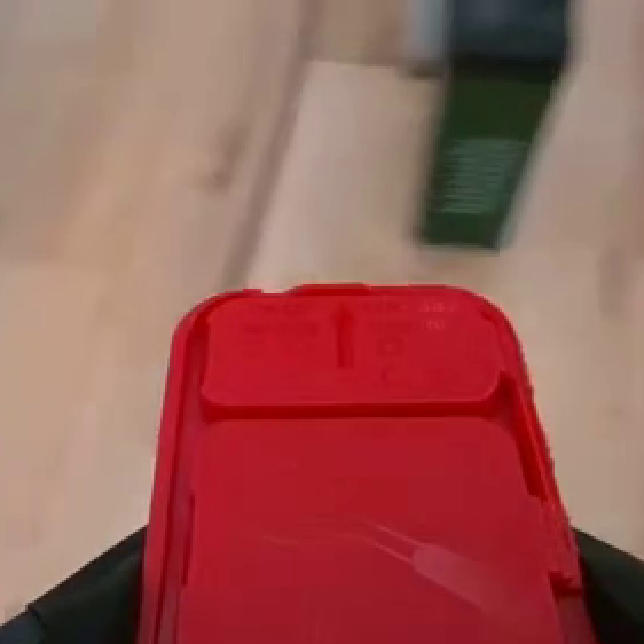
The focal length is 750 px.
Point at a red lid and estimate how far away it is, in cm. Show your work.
Pixel: (365, 528)
Edge pixels: (145, 554), (576, 554)
Apparent size = 576 - 145 = 431 px
Physical size ≈ 4.7 cm
Depth = focal length × physical size / apparent size = 750 × 4.7 / 431 = 8.2 cm
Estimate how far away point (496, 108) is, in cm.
19.2
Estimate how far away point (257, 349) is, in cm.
9.8
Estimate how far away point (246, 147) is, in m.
0.28
